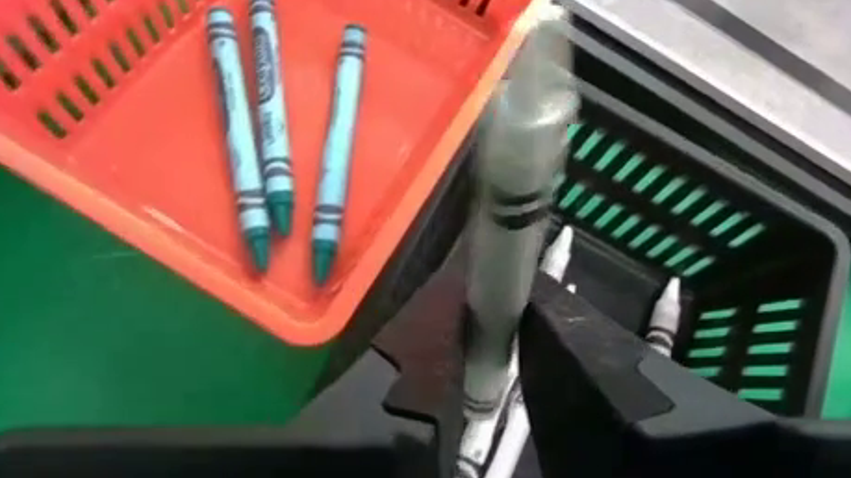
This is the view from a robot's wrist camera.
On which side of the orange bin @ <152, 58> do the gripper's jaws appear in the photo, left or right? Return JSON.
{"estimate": "right"}
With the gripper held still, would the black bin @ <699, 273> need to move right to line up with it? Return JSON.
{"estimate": false}
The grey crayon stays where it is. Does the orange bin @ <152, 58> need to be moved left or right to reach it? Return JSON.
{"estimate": "right"}
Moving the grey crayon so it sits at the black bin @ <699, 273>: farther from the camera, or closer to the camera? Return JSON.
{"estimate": "farther"}
